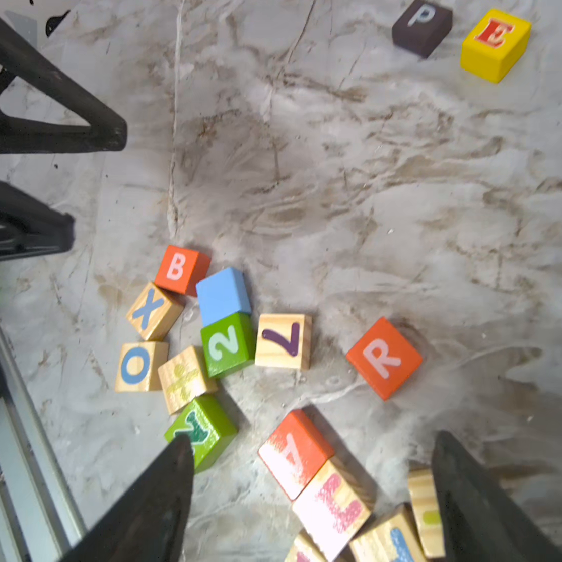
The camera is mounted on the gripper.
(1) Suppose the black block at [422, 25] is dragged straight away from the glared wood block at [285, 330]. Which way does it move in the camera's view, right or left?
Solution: Right
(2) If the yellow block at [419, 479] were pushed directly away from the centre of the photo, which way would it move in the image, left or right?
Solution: Right
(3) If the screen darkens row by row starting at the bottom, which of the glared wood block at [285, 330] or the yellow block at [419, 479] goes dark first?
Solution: The yellow block
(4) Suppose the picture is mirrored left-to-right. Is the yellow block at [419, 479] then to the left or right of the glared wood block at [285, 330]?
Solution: Left
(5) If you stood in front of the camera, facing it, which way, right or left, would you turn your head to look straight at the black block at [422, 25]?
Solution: Left
